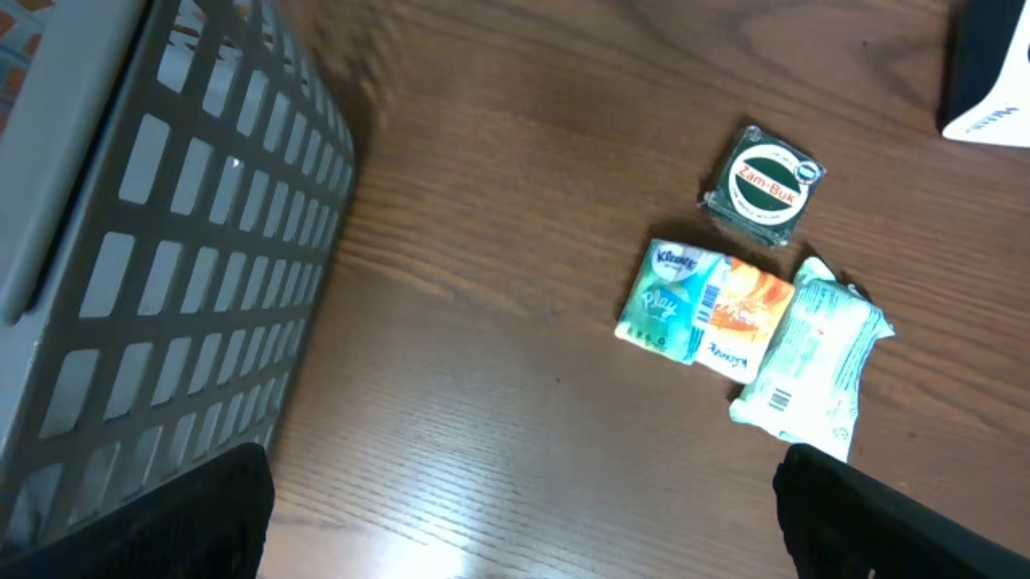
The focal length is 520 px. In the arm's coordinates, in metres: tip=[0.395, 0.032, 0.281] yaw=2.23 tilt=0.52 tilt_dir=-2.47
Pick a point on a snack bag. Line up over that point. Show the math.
Snack bag: at (757, 295)
Spot straight below the gripper: (517, 362)
Gap right in the image ≈ 0.160 m
Gap up in the image ≈ 0.050 m
Image right, in the arm's axes = (cos(yaw), sin(yaw)) = (cos(2.23), sin(2.23)) = (-0.612, 0.790)
Image up, in the arm's axes = (-sin(yaw), cos(yaw)) = (-0.790, -0.612)
Move = gap right × image right + gap up × image up = 0.160 × (-0.612, 0.790) + 0.050 × (-0.790, -0.612) = (-0.137, 0.096) m
Goal = tip + move = (0.395, 0.032) + (-0.137, 0.096) = (0.258, 0.128) m
Length of the move = √((-0.137)² + 0.096²) = 0.167 m
Lined up before moving (within 0.02 m)? 0.167 ≥ 0.02, so no
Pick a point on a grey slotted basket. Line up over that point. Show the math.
Grey slotted basket: at (155, 340)
Spot straight below the gripper: (517, 362)
Gap right in the image ≈ -0.133 m
Gap up in the image ≈ 0.019 m
Image right, in the arm's axes = (cos(yaw), sin(yaw)) = (cos(2.23), sin(2.23)) = (-0.612, 0.790)
Image up, in the arm's axes = (-sin(yaw), cos(yaw)) = (-0.790, -0.612)
Move = gap right × image right + gap up × image up = -0.133 × (-0.612, 0.790) + 0.019 × (-0.790, -0.612) = (0.066, -0.117) m
Goal = tip + move = (0.395, 0.032) + (0.066, -0.117) = (0.461, -0.085) m
Length of the move = √(0.066² + (-0.117)²) = 0.134 m
Lined up before moving (within 0.02 m)? 0.134 ≥ 0.02, so no
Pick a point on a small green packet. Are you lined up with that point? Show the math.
Small green packet: at (770, 176)
Spot straight below the gripper: (517, 362)
Gap right in the image ≈ 0.171 m
Gap up in the image ≈ 0.132 m
Image right, in the arm's axes = (cos(yaw), sin(yaw)) = (cos(2.23), sin(2.23)) = (-0.612, 0.790)
Image up, in the arm's axes = (-sin(yaw), cos(yaw)) = (-0.790, -0.612)
Move = gap right × image right + gap up × image up = 0.171 × (-0.612, 0.790) + 0.132 × (-0.790, -0.612) = (-0.209, 0.054) m
Goal = tip + move = (0.395, 0.032) + (-0.209, 0.054) = (0.186, 0.086) m
Length of the move = √((-0.209)² + 0.054²) = 0.216 m
Lined up (within 0.02 m)? 0.216 ≥ 0.02, so no
